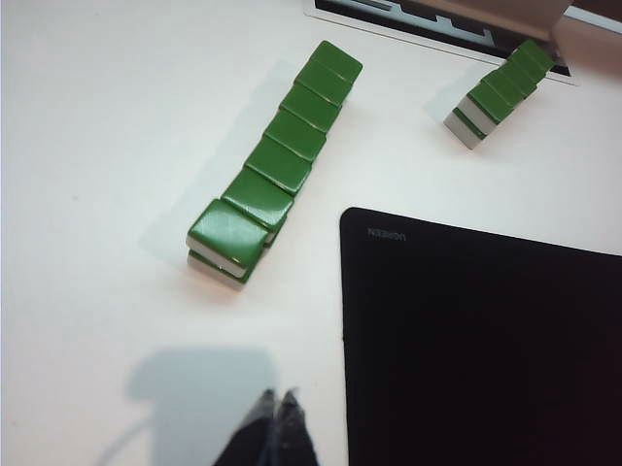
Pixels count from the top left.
Depth reading at the spot at (73,422), in inches? -> About 9.8 in.
From the camera, how far is the mahjong wall near (277,165), in inches? -> It's roughly 12.6 in from the lens.
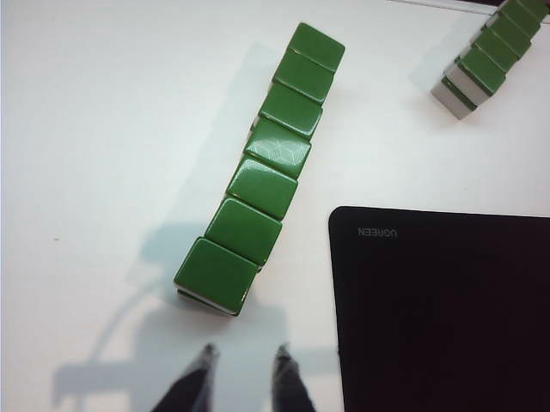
Depth reading at the mahjong wall near (262,184), in inches? -> About 10.5 in.
From the camera, how far is the spot at (470,252), in inches? -> It's roughly 13.7 in from the lens.
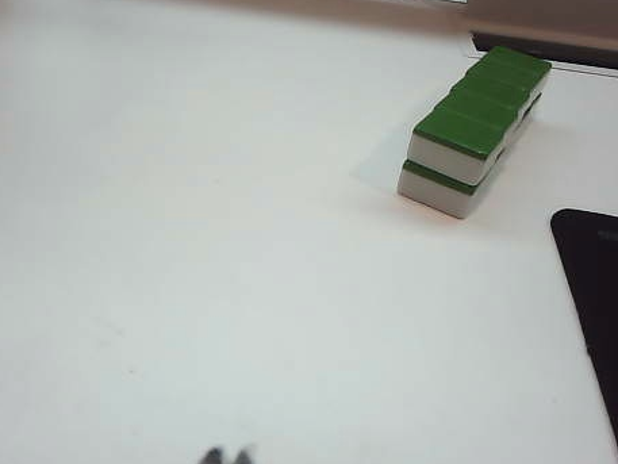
Depth reading at the spot at (33,420), in inches? -> About 8.8 in.
From the camera, how far is the grey rail near (584,12), in inches? -> It's roughly 24.8 in from the lens.
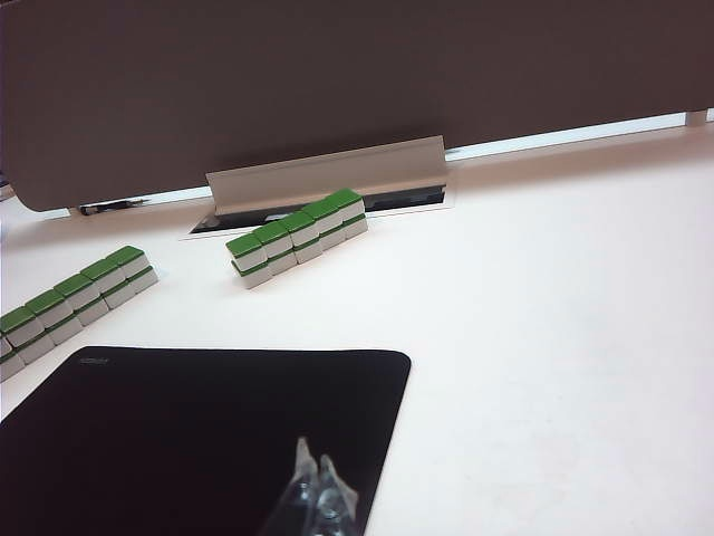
Depth reading at the spot at (61,209), in inches? -> About 39.4 in.
From the camera, how far is the wall near (73,295), in inches? -> It's roughly 22.1 in from the lens.
